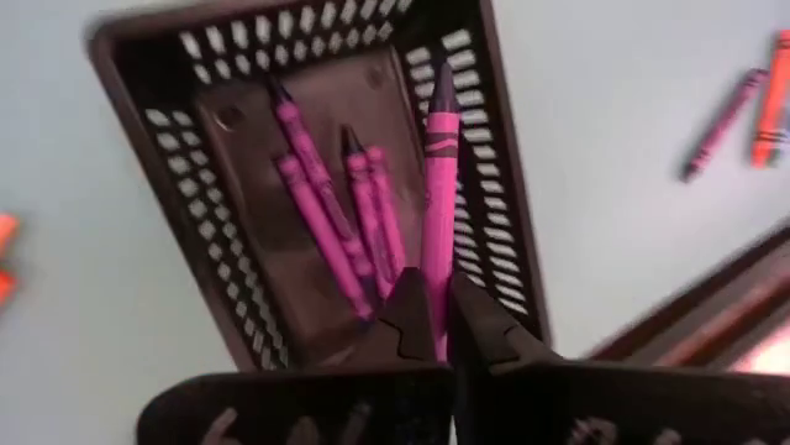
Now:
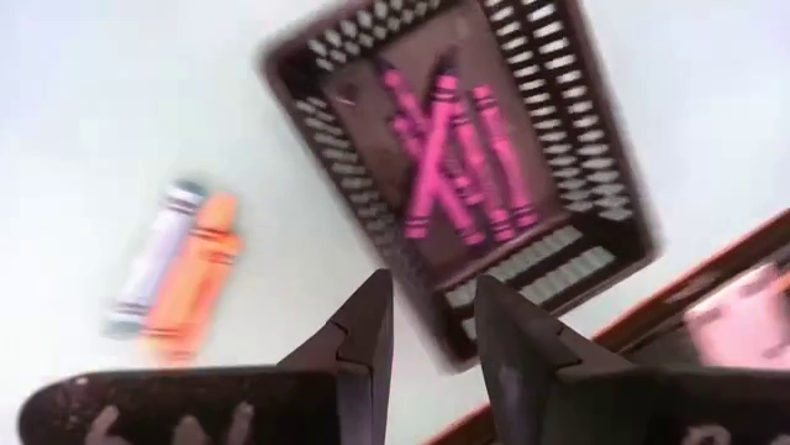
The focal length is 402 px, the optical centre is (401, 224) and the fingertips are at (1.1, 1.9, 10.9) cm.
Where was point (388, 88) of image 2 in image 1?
[282, 122]
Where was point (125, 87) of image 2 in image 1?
out of view
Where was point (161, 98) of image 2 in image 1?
out of view
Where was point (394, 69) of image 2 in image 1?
[292, 103]
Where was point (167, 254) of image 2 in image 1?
out of view
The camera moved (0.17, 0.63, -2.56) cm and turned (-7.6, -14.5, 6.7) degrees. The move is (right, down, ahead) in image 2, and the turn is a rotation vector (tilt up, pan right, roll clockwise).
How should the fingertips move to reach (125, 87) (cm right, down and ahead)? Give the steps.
Same point in image 1: out of view, so can't triangulate
Estimated depth ≈ 14.8 cm
Right of the camera = (x - centre x) * depth / focal length = (125 - 401) * 14.8 / 402 = -10.2 cm
Down from the camera = (y - centre y) * depth / focal length = (87 - 224) * 14.8 / 402 = -5.0 cm
From the fingertips = (right, down, depth) - fingertips = (-10.2, -5.0, 14.8) - (1.1, 1.9, 10.9) = (-11.3, -6.9, 3.9) cm
Between the fingers? no
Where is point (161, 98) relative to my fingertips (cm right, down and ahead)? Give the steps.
Same point in image 1: out of view, so can't triangulate
Estimated depth ≈ 15.0 cm
Right of the camera ≈ -9.1 cm
Down from the camera ≈ -4.8 cm
From the fingertips = (right, down, depth) - fingertips = (-9.1, -4.8, 15.0) - (1.1, 1.9, 10.9) = (-10.2, -6.7, 4.1) cm
Between the fingers? no
